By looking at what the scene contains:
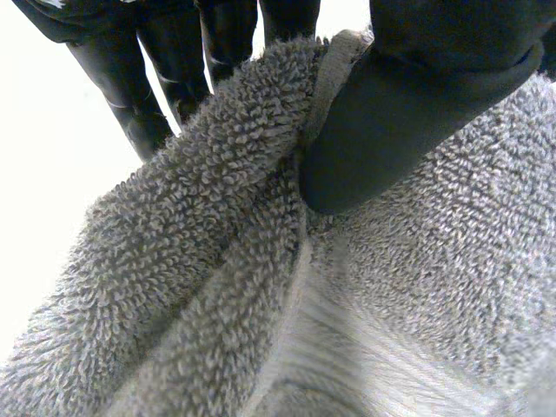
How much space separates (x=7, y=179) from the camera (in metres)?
0.607

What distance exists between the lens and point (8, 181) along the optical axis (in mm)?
600

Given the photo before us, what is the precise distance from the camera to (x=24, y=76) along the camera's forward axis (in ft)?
1.833

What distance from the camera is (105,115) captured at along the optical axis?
63.5cm

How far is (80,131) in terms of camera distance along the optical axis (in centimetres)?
63.3

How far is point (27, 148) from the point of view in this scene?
2.021ft

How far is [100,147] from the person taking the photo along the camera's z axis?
25.44 inches

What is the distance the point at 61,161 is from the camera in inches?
24.88
